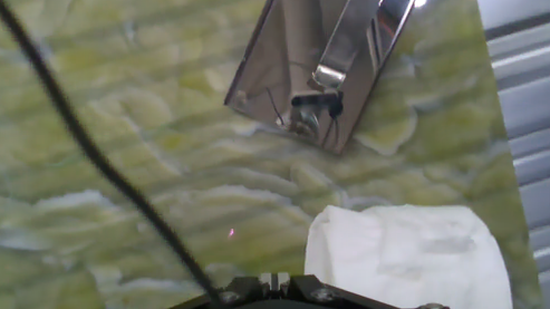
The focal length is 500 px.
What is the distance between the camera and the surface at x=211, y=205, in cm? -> 38.6
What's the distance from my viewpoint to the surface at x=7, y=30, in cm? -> 36.0
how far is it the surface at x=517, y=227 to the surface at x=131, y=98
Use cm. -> 31.6
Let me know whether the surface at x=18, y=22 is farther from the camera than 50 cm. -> Nope.
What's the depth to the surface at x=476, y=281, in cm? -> 30.6
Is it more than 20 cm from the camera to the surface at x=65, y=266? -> Yep.
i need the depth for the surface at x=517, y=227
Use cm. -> 40.2
